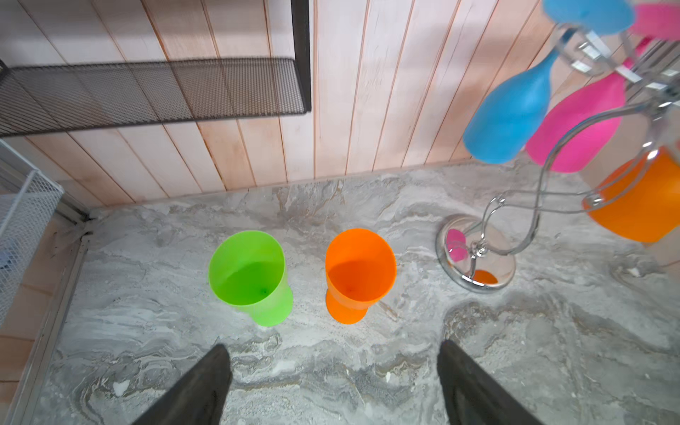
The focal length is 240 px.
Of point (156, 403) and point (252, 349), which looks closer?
point (156, 403)

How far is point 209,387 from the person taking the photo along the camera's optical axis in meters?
0.078

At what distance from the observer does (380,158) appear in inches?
22.50

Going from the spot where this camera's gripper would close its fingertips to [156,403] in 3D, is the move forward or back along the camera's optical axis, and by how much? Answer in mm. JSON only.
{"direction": "back", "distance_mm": 27}

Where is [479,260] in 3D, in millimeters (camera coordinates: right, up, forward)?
(275, -72, 446)

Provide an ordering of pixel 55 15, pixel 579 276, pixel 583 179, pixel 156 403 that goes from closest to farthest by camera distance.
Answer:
pixel 156 403 < pixel 55 15 < pixel 579 276 < pixel 583 179

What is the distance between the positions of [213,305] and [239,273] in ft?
0.428

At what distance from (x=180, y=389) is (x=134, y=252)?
0.486m

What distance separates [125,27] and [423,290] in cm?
55.9

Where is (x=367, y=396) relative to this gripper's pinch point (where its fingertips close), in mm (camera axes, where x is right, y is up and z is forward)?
(52, -193, 256)

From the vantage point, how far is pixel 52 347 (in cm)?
35.8

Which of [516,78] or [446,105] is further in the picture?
[446,105]

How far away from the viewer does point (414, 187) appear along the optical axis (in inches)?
21.66

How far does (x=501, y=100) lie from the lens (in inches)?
11.87

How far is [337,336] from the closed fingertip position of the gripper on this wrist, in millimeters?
319

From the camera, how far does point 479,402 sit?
67 mm

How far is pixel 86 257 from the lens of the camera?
0.429 m

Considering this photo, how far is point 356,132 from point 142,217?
458 millimetres

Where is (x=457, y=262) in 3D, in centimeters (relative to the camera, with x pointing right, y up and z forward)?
(23.2, -7.6, 44.3)

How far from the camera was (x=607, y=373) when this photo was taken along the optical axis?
1.268 ft

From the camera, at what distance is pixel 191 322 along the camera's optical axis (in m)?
0.384

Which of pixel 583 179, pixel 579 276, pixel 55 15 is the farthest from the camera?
pixel 583 179

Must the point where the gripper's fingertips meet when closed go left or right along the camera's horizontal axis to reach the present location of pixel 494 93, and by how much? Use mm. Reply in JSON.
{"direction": "right", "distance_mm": 214}

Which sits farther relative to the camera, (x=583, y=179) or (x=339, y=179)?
(x=583, y=179)

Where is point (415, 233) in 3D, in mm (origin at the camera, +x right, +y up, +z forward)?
(170, -27, 491)

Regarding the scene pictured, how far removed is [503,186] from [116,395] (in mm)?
811

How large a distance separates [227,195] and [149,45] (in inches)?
10.19
